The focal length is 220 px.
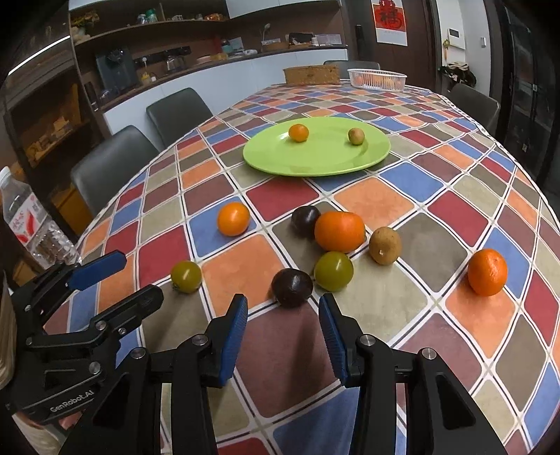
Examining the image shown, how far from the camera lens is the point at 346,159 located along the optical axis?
0.855 feet

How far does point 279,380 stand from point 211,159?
35.1 cm

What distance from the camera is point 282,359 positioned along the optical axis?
125mm

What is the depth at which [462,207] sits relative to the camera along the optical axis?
0.182 metres

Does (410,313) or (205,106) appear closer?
(410,313)

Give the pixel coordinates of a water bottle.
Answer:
(28, 224)

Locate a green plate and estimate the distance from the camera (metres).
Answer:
[280, 161], 0.281 metres

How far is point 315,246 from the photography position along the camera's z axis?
0.598 ft

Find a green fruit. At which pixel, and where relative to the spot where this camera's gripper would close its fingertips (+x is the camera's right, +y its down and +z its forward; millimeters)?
[333,271], offset (32, -17, 12)

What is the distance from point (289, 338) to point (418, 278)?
0.107 m

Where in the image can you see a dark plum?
[292,287]

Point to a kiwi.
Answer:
(385, 245)

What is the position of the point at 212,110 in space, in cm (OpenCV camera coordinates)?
(-47.5, -87.7, 119.6)

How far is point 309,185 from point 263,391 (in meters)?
0.209

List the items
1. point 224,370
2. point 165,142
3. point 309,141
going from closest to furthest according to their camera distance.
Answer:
point 224,370, point 309,141, point 165,142

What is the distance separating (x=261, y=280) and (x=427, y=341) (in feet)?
0.439

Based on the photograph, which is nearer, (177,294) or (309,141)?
(177,294)

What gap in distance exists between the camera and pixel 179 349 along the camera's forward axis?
0.069m

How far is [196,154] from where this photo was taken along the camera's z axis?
0.386 meters

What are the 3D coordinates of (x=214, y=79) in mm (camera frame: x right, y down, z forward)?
(-479, -1116, 1130)

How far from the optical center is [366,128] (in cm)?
29.9

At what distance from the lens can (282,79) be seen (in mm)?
1578
